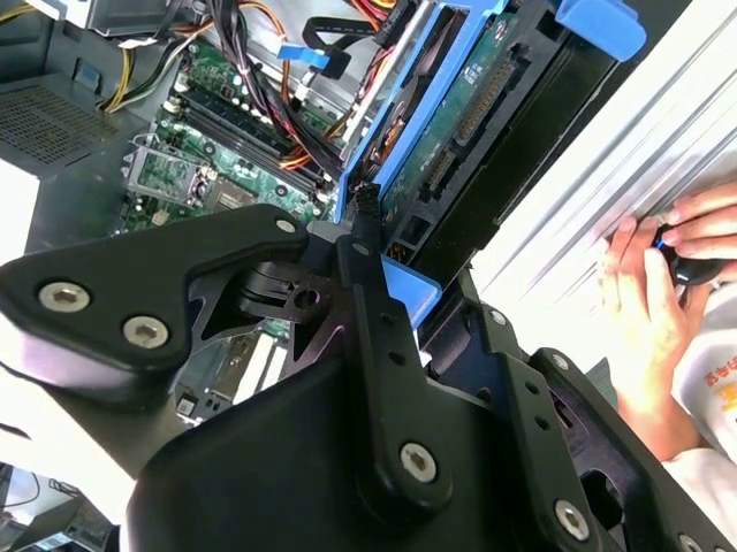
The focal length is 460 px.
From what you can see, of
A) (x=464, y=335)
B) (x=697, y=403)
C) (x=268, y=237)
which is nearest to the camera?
(x=268, y=237)

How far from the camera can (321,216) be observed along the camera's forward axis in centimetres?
44.4

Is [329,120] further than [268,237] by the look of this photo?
Yes

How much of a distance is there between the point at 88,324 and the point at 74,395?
0.033 ft

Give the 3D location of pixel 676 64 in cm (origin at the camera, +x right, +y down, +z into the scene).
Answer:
(25.5, -17.2, 37.1)

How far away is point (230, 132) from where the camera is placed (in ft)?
1.326

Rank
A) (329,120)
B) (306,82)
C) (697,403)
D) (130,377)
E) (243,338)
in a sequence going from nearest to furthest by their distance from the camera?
(130,377) → (306,82) → (329,120) → (243,338) → (697,403)

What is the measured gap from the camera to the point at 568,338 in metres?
0.520

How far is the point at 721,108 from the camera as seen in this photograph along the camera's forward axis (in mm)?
386

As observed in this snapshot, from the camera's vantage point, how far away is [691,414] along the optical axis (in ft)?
2.035

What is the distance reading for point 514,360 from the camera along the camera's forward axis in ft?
0.328

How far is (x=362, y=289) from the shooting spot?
97 millimetres

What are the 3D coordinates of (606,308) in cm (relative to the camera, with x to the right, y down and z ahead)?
(24.3, 3.6, 46.0)

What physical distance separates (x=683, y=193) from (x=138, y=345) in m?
0.498

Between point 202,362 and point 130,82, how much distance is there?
0.863 ft

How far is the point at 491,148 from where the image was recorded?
116 millimetres

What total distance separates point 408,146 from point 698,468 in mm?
656

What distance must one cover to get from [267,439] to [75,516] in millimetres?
2468

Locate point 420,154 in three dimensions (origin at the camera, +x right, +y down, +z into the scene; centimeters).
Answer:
(1.6, -3.5, 13.3)

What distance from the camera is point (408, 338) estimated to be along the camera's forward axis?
0.296ft

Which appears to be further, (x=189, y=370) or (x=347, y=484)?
(x=189, y=370)

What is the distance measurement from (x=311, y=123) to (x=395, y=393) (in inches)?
14.25

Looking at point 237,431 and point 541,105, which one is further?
point 541,105
